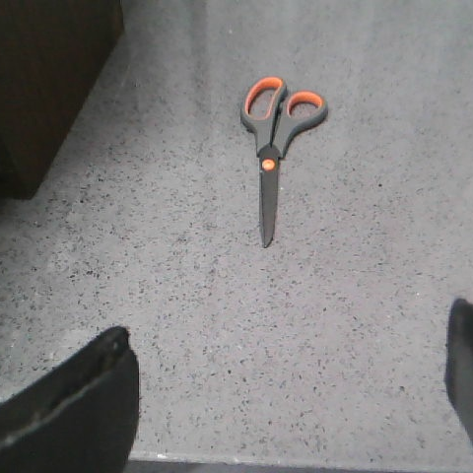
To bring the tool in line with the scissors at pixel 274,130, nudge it left.
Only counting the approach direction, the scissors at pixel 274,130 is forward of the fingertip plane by 33.1 cm.
